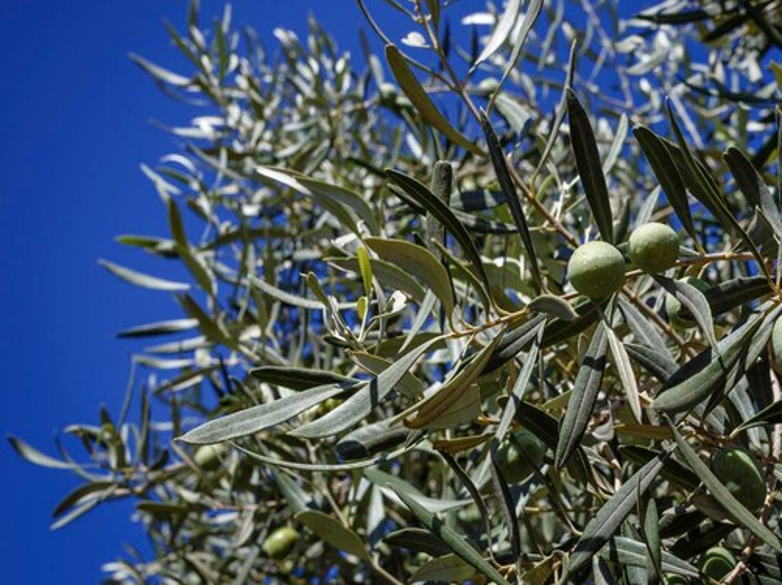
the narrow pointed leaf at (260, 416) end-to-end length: 0.056 m
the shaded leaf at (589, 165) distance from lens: 0.434 m
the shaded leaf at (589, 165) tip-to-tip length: 0.054 m
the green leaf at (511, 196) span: 0.060 m
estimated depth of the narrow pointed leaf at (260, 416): 0.412 m
